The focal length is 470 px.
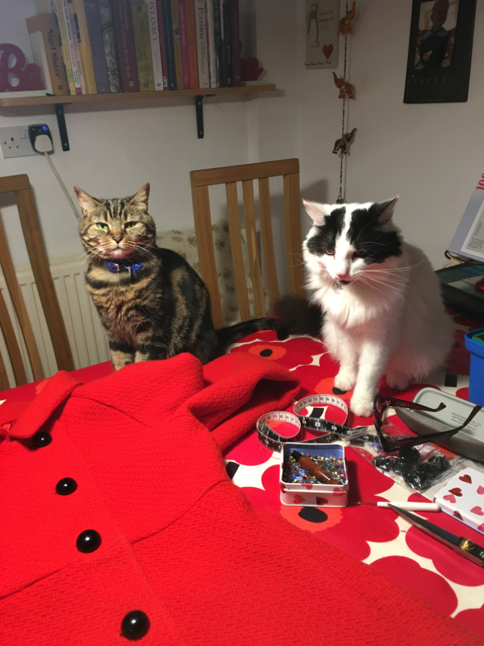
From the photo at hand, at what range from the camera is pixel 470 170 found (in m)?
1.55

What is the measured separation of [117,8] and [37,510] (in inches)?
68.2

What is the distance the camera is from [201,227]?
5.08 ft

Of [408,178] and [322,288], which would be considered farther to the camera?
[408,178]

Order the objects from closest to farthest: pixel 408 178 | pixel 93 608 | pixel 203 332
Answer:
pixel 93 608 → pixel 203 332 → pixel 408 178

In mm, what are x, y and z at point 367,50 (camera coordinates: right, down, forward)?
(478, -1036, 1794)

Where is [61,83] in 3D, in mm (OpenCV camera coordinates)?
(-647, -860, 1689)

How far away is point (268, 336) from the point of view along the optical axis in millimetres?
1375

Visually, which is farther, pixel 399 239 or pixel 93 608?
pixel 399 239

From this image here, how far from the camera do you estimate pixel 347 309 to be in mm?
990

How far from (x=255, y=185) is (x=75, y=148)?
85 cm

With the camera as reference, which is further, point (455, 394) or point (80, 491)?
point (455, 394)

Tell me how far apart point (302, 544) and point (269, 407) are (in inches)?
13.9

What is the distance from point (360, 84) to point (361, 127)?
0.16m

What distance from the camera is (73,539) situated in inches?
25.6

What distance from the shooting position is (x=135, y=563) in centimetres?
61

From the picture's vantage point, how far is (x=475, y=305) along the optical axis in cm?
140

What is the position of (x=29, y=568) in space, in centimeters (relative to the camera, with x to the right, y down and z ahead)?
(-27, 32, 61)

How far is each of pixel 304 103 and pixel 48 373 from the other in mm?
1691

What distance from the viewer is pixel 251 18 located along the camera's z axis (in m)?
2.05

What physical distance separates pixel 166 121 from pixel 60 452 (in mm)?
1662

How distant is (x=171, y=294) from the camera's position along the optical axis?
4.34 ft

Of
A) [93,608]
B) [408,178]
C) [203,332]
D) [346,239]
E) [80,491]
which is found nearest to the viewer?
[93,608]
